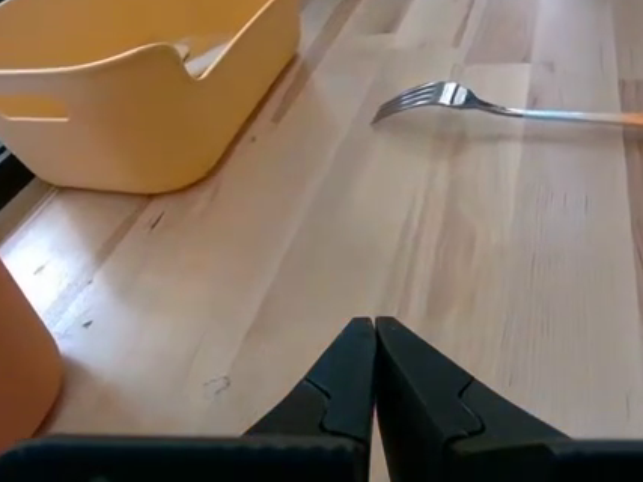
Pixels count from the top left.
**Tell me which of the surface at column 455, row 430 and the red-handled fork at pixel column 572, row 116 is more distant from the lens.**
the red-handled fork at pixel column 572, row 116

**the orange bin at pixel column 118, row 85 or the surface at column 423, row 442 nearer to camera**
the surface at column 423, row 442

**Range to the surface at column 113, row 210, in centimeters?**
26 cm

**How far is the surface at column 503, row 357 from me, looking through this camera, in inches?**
6 in

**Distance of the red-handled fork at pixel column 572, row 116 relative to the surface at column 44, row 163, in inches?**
11 in

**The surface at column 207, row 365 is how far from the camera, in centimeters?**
18 cm

